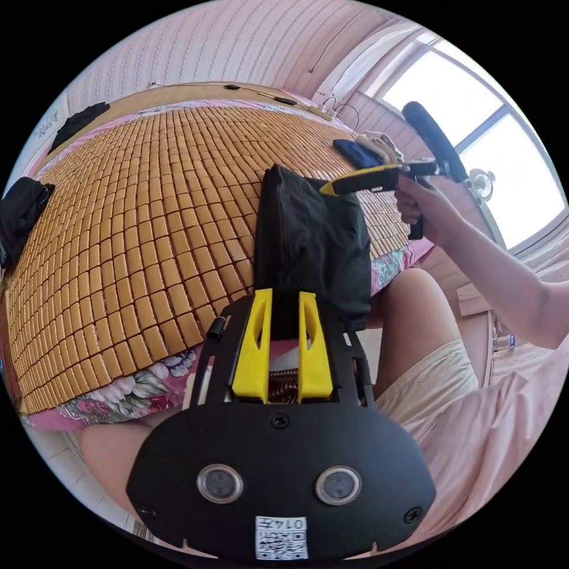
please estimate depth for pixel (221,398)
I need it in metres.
0.055 metres.
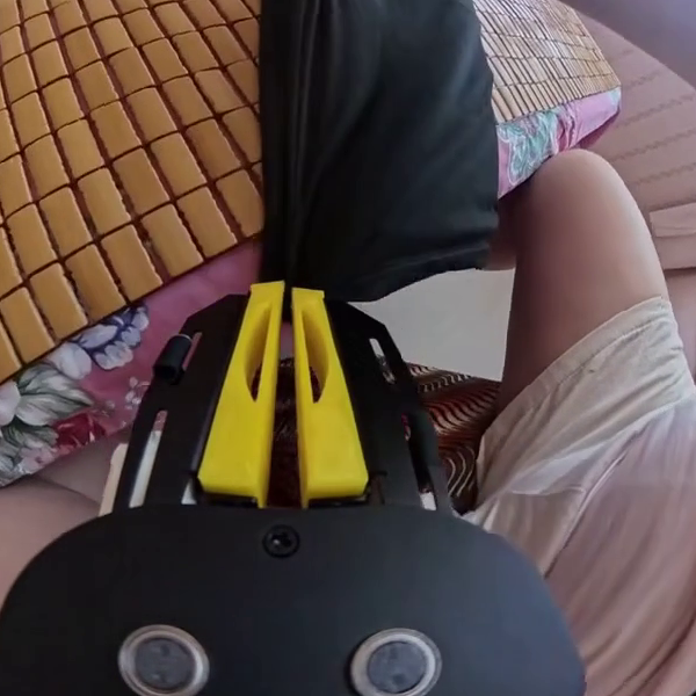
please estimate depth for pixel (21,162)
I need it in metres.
0.106 metres.
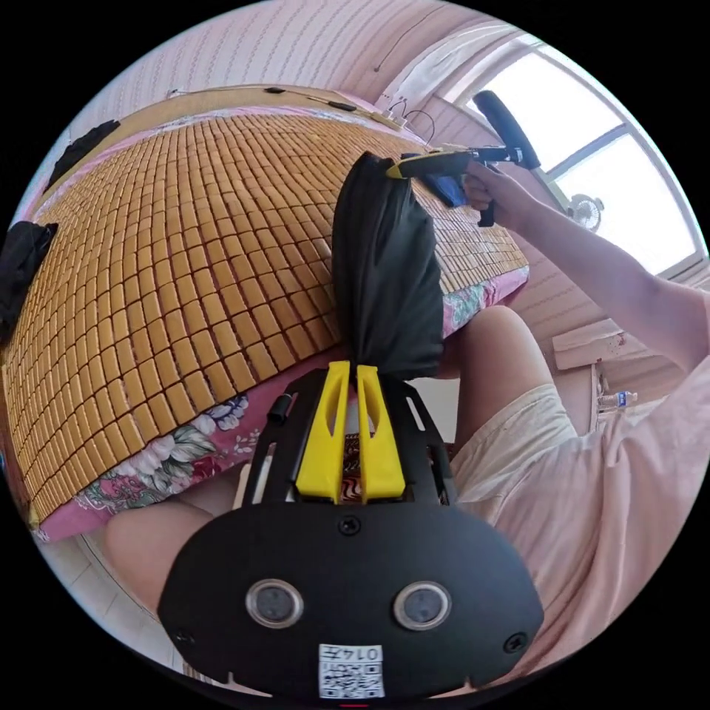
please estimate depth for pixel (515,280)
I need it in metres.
0.581 metres.
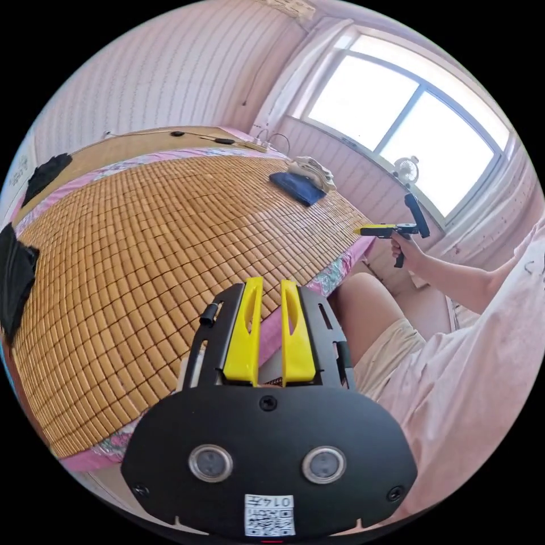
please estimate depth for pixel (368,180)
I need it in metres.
1.213 metres.
